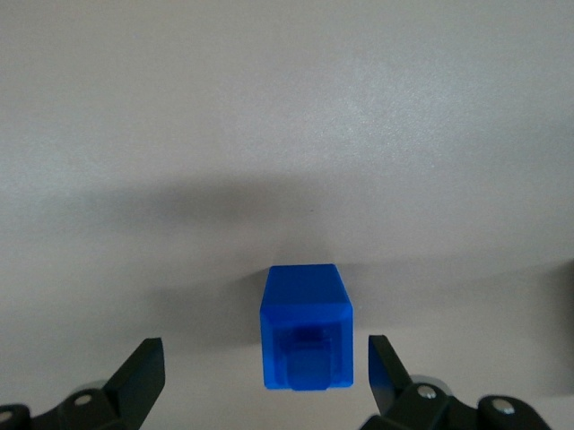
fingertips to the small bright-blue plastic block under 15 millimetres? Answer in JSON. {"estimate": false}
